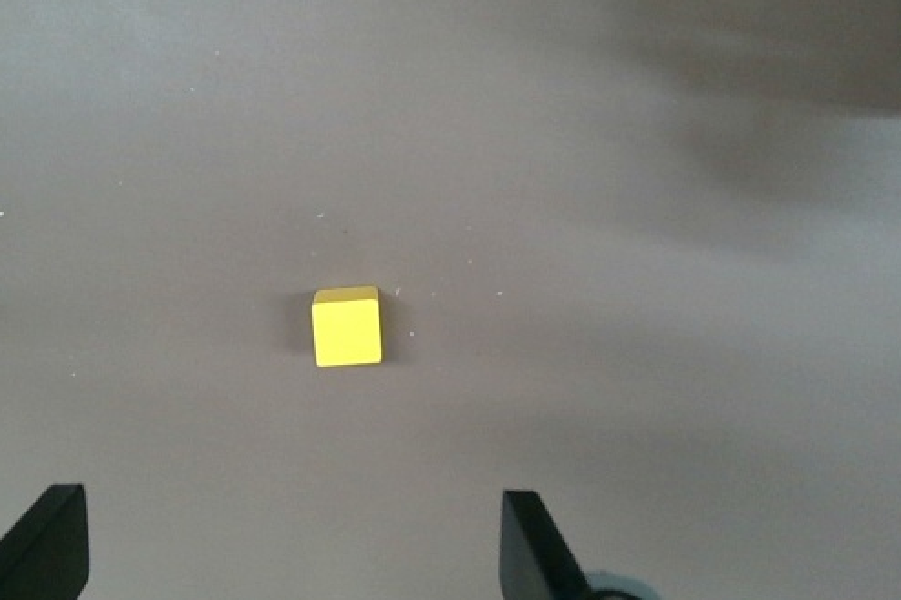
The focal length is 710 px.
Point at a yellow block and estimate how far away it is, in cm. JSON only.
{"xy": [345, 312], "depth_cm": 52.4}
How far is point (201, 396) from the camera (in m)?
0.597
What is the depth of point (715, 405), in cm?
56.9
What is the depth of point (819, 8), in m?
0.516
